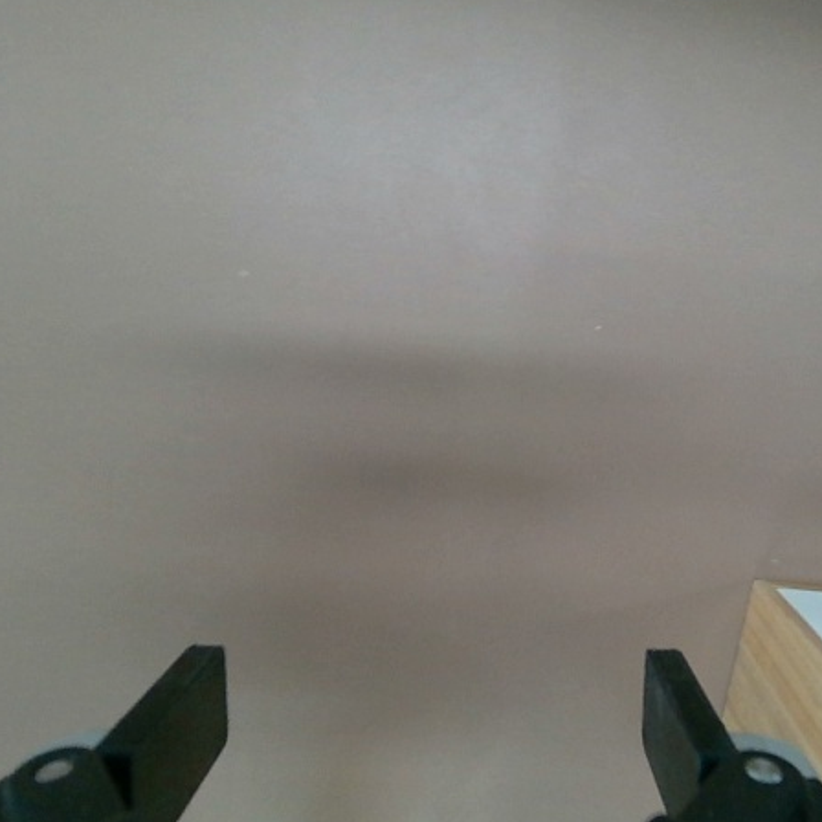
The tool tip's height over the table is 410 millimetres.
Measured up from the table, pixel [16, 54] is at 0 millimetres.
